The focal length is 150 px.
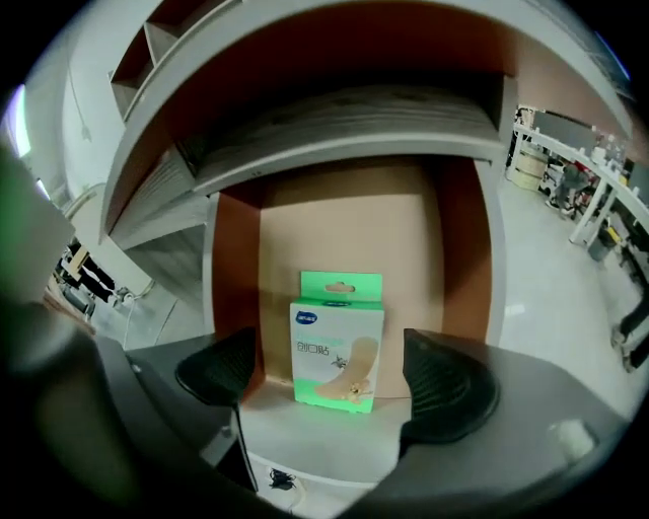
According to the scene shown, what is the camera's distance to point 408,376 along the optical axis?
0.066 metres

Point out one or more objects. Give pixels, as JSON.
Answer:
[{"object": "green box", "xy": [337, 342]}, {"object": "open drawer", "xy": [235, 274]}]

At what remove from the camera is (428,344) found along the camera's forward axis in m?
0.054
